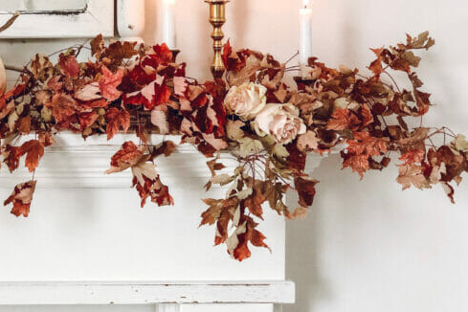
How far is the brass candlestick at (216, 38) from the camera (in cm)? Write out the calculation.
Opposite edges: (216, 0), (216, 78)
True size ~ 13.0 cm
Size in the image = 78 - 0 = 78 px
Focal length ~ 1830 px
Distance = focal length * true size / size in the image = 1830 * 13.0 / 78 = 305.0 cm
